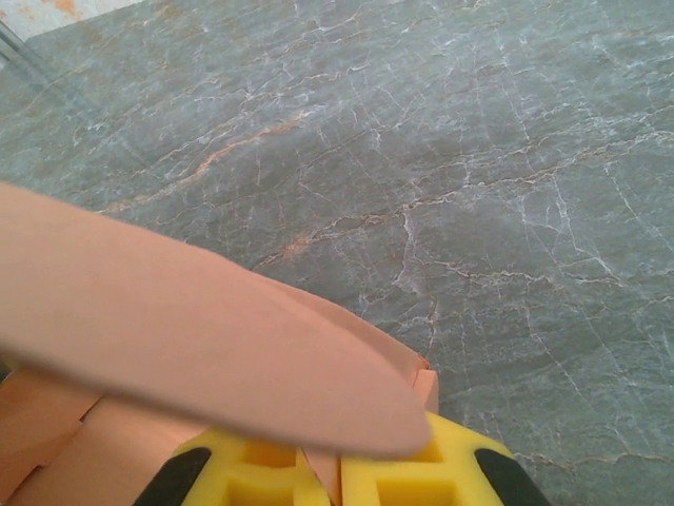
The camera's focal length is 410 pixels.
The distance from the camera to point (597,424) is 140 millimeters.
For point (120,103) versus point (633,220), the deeper object is point (120,103).
The range from the camera to point (280,198) is 248 millimeters.
Going straight from point (280,198) to point (529,426) covers 173 millimeters.
